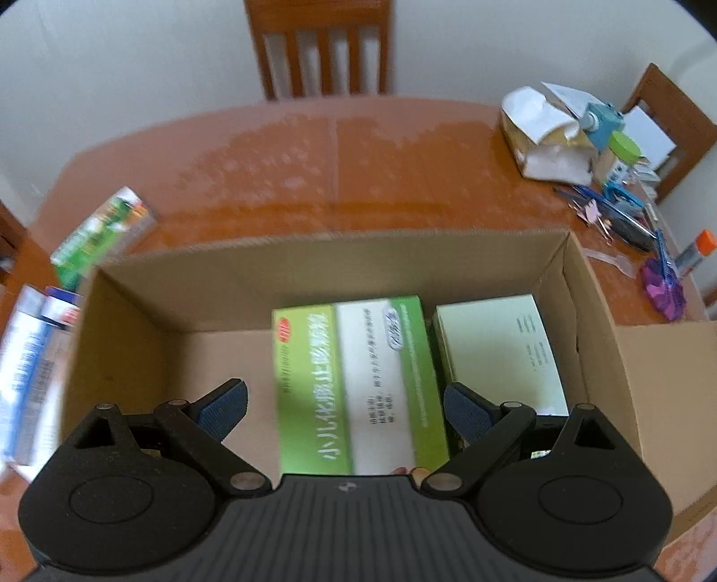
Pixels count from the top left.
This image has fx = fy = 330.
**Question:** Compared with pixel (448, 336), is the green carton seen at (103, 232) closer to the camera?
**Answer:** no

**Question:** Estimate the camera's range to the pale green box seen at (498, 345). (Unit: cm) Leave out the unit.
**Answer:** 17.9

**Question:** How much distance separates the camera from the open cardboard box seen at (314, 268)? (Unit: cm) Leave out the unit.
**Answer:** 17.7

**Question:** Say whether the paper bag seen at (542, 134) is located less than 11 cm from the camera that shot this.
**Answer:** no

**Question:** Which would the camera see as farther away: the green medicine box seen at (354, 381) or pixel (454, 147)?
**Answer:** pixel (454, 147)

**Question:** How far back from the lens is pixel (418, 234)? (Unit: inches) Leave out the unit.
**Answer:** 6.2

